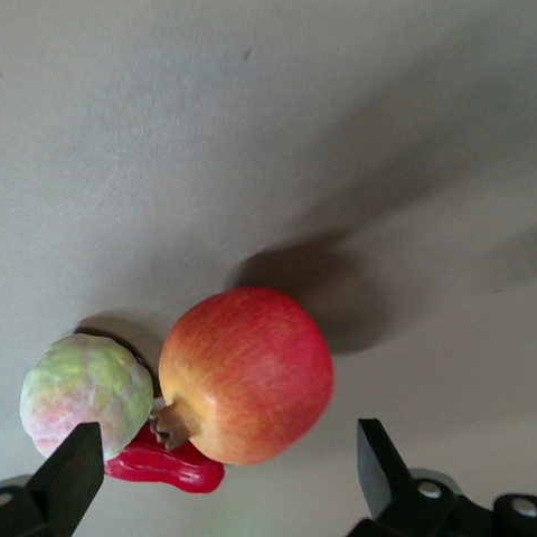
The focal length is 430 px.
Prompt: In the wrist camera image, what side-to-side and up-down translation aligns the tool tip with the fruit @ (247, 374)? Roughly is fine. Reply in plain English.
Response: Move 1cm right and 2cm up.

